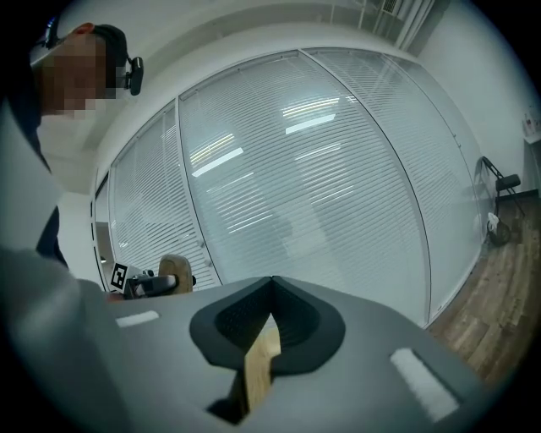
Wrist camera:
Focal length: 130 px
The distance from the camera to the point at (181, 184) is 60.0 cm.
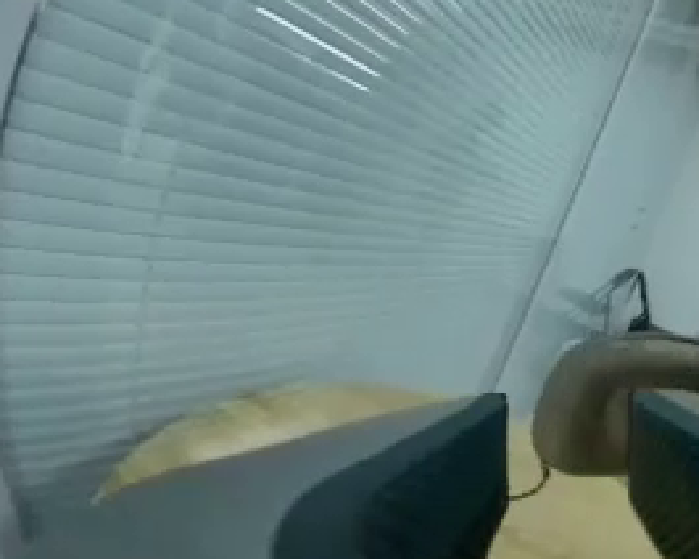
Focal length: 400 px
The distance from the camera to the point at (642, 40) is 81.9 cm.
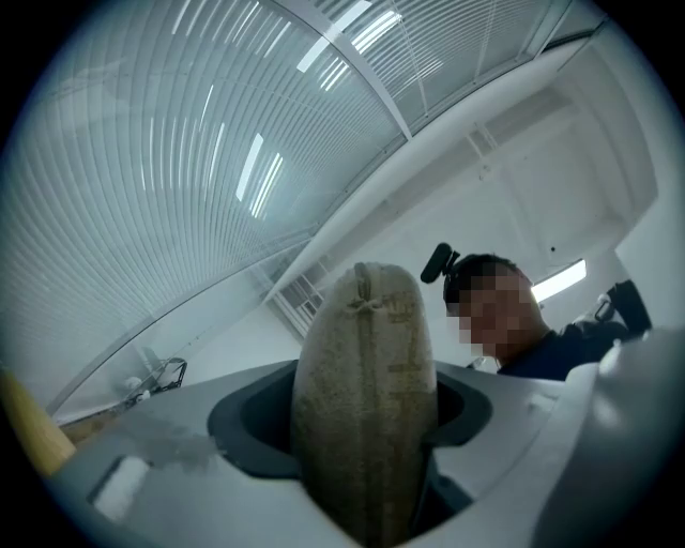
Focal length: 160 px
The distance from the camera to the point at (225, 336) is 241.4 cm.
